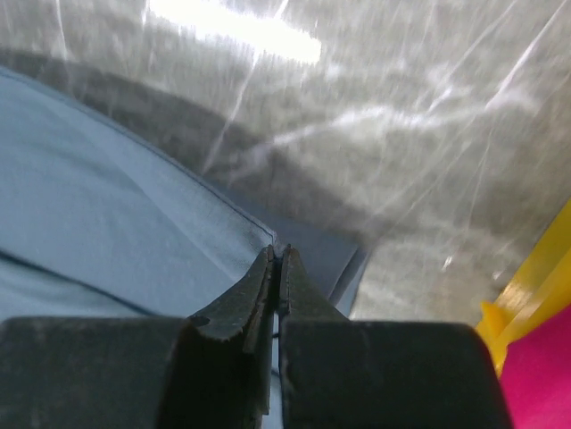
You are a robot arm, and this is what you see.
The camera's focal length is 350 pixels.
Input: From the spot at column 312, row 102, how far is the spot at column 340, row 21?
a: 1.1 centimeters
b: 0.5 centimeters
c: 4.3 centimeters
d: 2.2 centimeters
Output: c
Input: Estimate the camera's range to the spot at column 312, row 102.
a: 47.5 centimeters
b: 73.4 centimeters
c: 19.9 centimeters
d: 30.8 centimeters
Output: c
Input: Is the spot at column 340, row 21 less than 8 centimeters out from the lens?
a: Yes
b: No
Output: b
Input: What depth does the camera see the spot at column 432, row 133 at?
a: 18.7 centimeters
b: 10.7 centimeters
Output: a
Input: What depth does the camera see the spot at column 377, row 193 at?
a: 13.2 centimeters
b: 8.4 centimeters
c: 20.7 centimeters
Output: c
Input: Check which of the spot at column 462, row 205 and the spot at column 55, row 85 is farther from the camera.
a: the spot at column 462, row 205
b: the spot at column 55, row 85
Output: b
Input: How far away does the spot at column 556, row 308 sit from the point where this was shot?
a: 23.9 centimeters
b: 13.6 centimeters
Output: b
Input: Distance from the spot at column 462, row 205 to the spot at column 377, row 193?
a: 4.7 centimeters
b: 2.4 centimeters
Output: a
